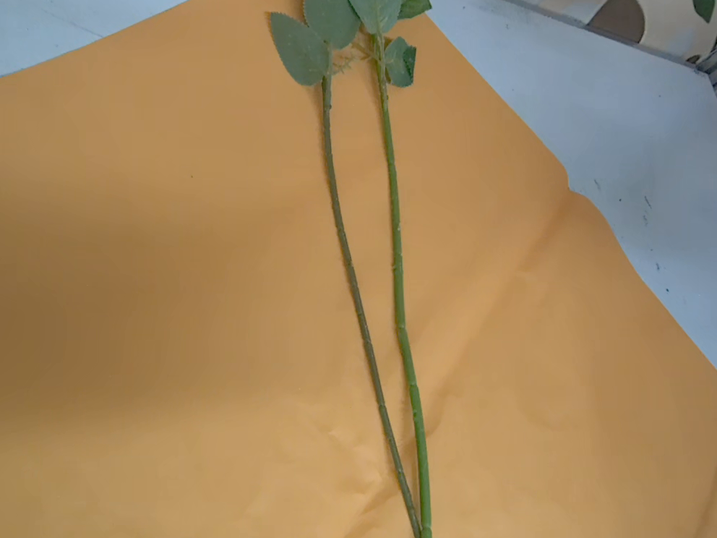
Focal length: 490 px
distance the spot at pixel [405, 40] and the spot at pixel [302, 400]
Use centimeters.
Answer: 28.0 cm
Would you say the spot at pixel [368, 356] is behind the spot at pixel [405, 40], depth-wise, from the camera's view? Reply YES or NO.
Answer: NO
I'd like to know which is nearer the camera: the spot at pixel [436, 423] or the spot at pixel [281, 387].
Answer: the spot at pixel [281, 387]
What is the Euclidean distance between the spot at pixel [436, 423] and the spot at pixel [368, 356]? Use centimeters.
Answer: 5.9 cm
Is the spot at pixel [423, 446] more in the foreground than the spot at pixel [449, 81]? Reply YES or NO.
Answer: YES
